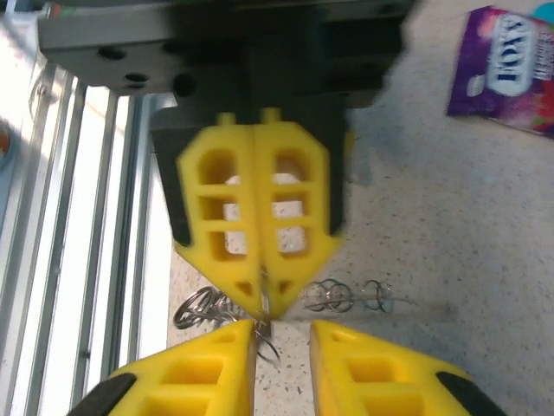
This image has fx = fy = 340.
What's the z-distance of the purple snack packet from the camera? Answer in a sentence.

The purple snack packet sits about 31.2 centimeters away.

